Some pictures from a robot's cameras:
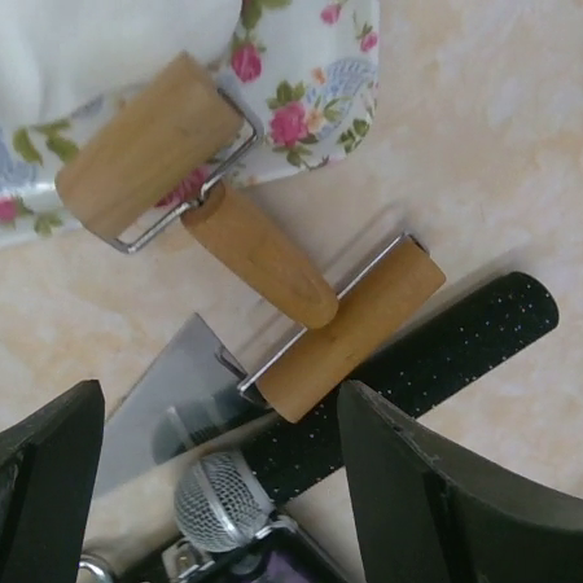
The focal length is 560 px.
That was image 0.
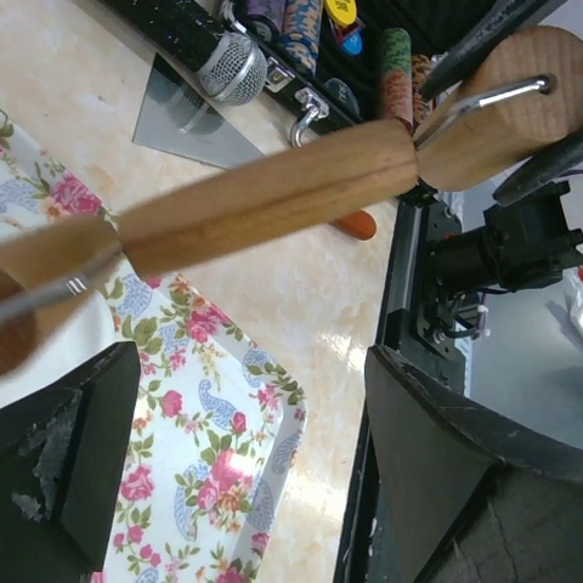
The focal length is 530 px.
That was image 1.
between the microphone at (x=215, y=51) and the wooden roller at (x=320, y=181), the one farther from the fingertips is the microphone.
